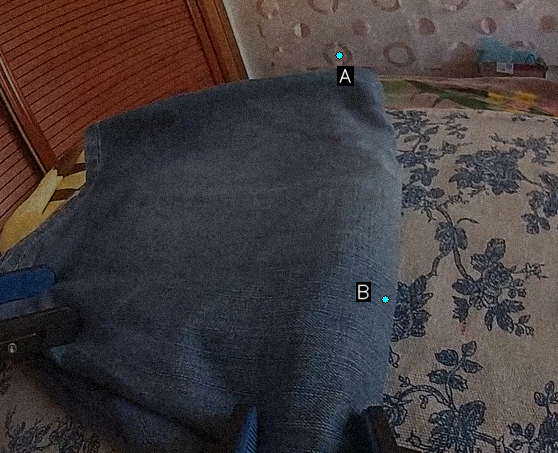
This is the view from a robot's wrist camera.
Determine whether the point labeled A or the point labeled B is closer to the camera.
point labeled B
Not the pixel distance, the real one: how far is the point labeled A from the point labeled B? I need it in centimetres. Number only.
212.2
